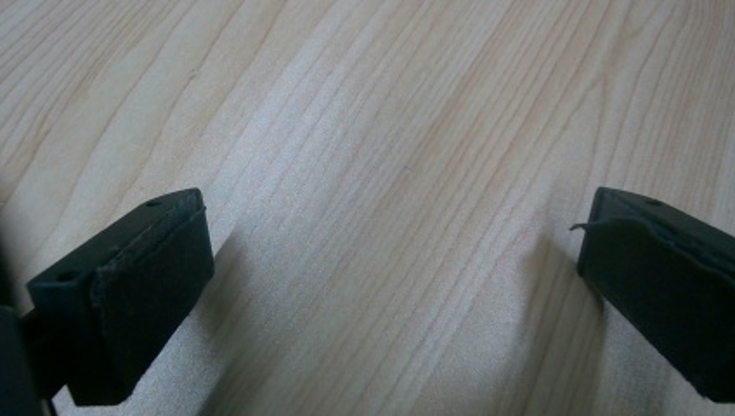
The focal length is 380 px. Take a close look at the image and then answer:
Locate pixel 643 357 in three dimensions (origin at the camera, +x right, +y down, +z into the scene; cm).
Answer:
(6.5, 3.6, 8.8)

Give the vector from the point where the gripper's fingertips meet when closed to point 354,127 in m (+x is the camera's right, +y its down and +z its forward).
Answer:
(-0.014, -0.026, 0.001)

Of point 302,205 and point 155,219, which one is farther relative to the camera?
point 302,205

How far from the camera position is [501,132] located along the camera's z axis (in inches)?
4.39

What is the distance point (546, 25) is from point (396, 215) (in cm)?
8.8

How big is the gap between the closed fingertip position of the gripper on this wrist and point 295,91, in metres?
0.05

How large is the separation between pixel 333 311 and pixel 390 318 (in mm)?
14

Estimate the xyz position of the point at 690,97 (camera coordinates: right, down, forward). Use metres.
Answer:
(0.101, -0.035, 0.117)

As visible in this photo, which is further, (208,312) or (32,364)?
(208,312)

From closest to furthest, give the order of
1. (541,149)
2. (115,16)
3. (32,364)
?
(32,364)
(541,149)
(115,16)

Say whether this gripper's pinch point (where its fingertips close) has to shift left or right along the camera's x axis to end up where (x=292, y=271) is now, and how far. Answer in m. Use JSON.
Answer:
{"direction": "left", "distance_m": 0.029}

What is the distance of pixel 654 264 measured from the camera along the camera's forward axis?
2.62 inches

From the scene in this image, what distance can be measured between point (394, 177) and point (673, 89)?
95 mm

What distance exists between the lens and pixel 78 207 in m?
0.10

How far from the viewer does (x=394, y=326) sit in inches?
3.57

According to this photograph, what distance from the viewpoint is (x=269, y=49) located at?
0.407 ft

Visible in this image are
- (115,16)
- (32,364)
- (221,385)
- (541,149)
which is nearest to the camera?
(32,364)

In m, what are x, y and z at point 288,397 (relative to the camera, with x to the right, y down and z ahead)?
(-0.018, 0.043, 0.085)

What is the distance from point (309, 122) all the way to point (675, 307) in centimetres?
9.6

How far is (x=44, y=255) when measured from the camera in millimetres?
97

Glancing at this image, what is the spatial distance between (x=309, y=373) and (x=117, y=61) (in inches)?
4.56

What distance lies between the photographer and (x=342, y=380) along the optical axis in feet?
0.28

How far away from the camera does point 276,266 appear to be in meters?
0.10

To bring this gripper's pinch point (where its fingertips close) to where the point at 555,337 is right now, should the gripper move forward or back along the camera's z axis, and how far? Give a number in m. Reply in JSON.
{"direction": "back", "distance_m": 0.021}

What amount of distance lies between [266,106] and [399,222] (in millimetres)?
55

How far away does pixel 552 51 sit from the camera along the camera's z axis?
12.4cm

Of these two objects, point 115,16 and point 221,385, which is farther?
point 115,16
